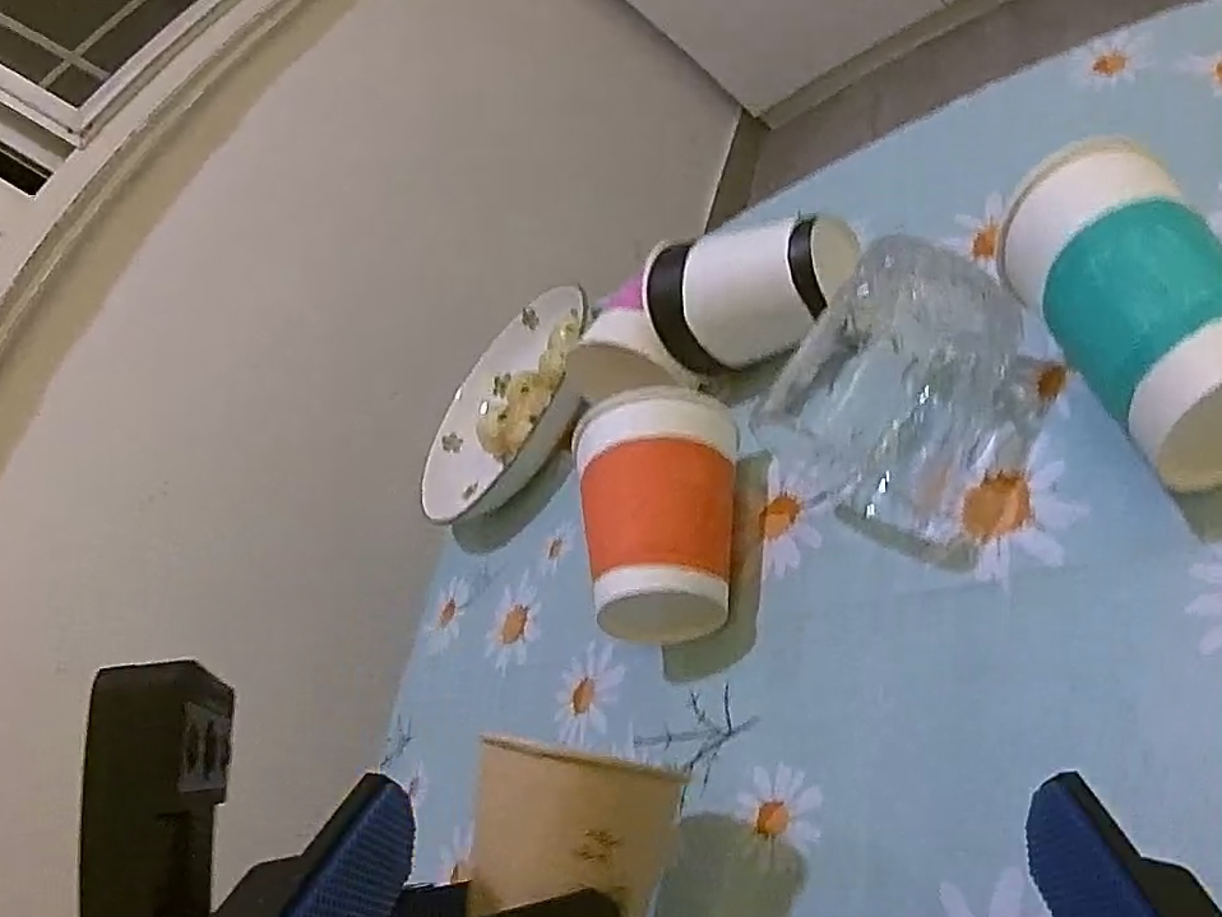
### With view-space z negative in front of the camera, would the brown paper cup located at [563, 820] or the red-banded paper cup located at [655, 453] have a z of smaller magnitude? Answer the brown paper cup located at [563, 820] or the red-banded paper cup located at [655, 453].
the brown paper cup

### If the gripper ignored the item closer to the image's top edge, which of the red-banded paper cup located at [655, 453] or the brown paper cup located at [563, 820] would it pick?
the brown paper cup

